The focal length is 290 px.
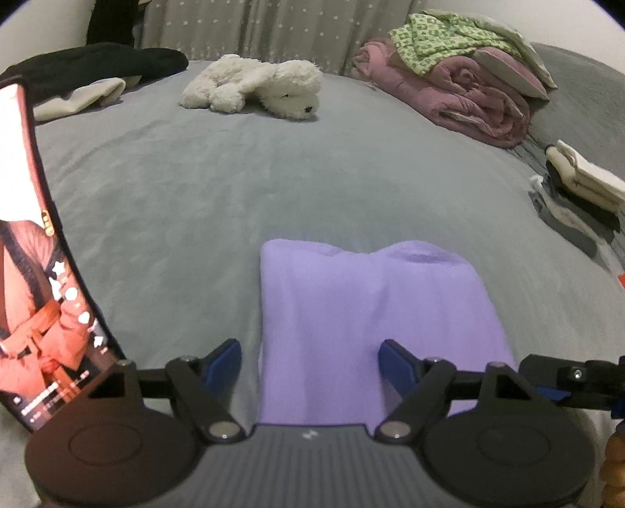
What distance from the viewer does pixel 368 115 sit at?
65.2cm

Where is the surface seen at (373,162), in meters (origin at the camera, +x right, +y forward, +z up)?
(0.096, 0.410, 0.168)

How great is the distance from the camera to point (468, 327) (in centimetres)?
18.6

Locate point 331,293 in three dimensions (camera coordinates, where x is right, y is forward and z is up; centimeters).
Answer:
(1.3, 17.3, -1.1)

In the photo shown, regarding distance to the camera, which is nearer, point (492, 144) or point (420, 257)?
point (420, 257)

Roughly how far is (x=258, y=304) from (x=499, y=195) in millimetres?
544

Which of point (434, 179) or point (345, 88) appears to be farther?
point (345, 88)

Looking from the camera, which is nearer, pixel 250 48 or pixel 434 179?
pixel 434 179

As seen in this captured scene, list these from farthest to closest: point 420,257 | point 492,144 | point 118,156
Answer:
point 492,144 → point 118,156 → point 420,257

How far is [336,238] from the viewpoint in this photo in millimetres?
251

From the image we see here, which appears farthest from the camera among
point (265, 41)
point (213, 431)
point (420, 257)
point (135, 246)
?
point (265, 41)

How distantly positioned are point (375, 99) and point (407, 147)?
528 mm

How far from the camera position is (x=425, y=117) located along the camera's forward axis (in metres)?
0.88

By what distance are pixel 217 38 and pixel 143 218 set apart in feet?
7.57

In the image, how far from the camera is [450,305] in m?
0.20

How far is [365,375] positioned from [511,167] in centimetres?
95.9

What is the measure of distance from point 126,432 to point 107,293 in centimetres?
14.7

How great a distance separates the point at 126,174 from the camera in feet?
0.84

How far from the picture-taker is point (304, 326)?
153 millimetres

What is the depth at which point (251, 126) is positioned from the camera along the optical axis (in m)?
0.42

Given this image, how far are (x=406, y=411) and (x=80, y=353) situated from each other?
0.14 m

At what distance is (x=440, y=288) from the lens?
0.21 metres

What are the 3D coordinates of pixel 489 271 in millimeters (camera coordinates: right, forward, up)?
(197, 278, 4)
